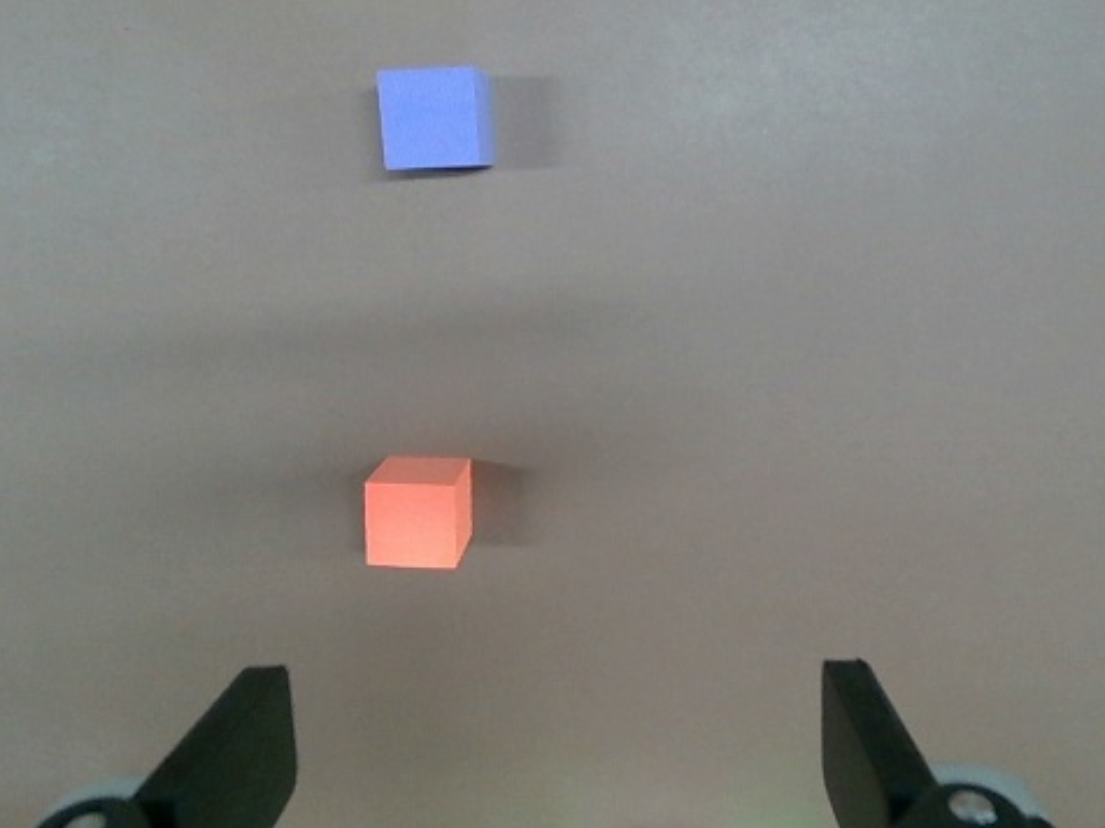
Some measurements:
Calling sorted(objects, key=lambda o: o.y) on pixel coordinates with y pointing down, which is last, the orange block seen at column 417, row 498 or the small sky-blue matte cube seen at column 433, row 108? -> the orange block
Rotating the picture 90 degrees counterclockwise, which would sit farther right, the small sky-blue matte cube seen at column 433, row 108 or the orange block seen at column 417, row 498? -> the orange block
